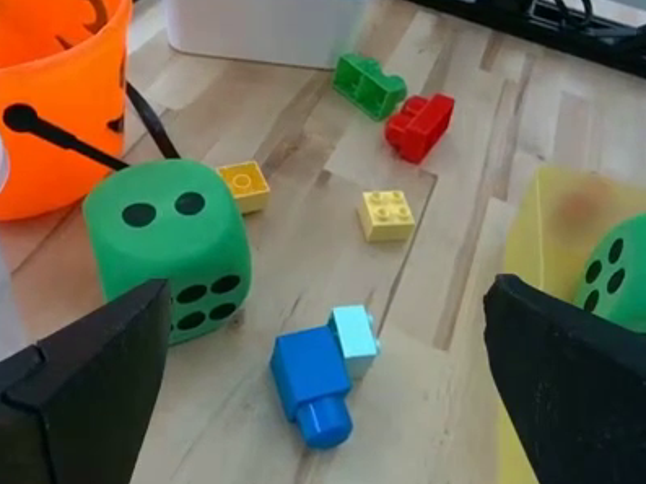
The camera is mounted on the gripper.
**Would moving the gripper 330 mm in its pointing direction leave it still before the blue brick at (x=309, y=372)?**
no

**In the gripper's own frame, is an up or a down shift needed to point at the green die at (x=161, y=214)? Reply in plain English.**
It's down.

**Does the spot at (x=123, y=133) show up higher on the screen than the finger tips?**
Yes.

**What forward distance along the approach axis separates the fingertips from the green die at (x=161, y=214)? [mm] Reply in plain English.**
Estimated 163 mm.

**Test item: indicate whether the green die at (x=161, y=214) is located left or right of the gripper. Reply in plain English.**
It's left for the green die at (x=161, y=214).

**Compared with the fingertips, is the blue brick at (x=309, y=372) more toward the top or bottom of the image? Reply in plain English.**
The blue brick at (x=309, y=372) is nearer the bottom of the image than the fingertips.

